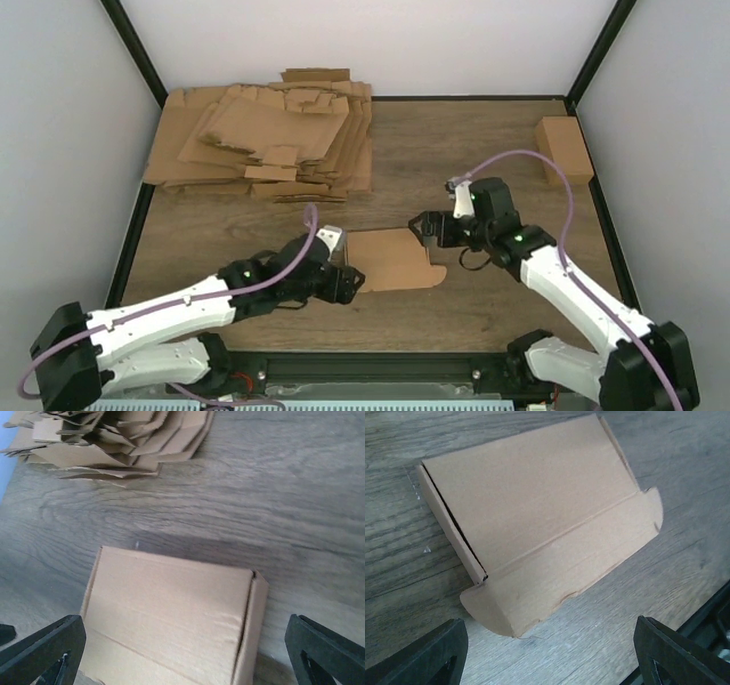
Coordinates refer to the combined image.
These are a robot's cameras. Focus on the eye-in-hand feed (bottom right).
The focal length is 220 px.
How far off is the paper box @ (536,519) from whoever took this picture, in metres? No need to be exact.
0.17 metres or so.
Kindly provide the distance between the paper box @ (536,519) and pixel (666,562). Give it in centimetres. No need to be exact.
~21 centimetres
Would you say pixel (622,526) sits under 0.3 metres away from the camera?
yes
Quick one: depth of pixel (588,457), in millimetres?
Approximately 209 millimetres.
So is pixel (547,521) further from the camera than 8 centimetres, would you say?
yes
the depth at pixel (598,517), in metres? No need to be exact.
Depth: 0.20 metres.
